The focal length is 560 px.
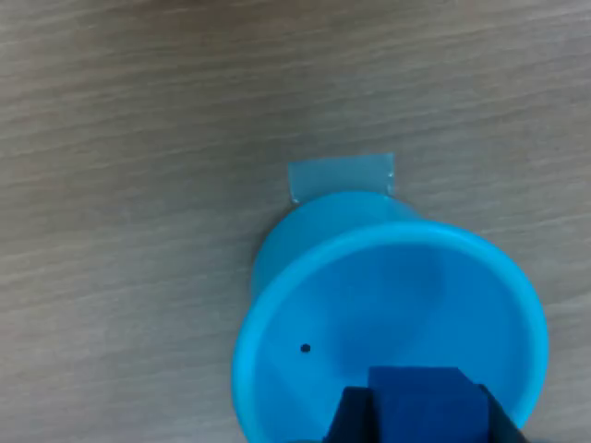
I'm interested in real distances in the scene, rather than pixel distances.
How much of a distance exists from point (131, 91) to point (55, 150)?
0.037 meters

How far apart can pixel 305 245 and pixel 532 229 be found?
12.8 centimetres

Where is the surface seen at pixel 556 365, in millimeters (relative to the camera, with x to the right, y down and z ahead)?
(125, 68, 273)

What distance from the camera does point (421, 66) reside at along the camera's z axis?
22.4 cm

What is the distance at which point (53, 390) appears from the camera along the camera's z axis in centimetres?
24.8

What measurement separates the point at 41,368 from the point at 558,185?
0.235 metres

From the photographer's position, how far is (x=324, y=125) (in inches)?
8.91

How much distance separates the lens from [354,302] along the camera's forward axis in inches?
9.61

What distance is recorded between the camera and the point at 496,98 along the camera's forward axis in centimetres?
23.1

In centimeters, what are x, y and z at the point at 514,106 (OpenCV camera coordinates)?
(9.0, -4.8, 23.3)

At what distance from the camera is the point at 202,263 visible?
0.781ft

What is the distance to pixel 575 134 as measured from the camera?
0.784 ft

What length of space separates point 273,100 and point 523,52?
101mm

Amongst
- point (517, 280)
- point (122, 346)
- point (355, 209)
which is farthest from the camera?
point (122, 346)

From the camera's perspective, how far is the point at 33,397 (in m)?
0.248

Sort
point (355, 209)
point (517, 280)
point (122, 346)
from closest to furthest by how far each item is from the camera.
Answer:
point (517, 280)
point (355, 209)
point (122, 346)

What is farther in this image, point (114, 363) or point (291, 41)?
point (114, 363)

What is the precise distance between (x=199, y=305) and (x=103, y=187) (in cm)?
6.3

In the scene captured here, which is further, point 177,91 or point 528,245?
point 528,245

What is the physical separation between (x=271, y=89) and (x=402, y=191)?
0.069 m

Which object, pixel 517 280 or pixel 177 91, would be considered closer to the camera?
pixel 517 280

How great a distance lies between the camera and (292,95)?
22.2 centimetres

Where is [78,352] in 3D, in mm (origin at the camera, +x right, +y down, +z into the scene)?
(-92, 55, 244)
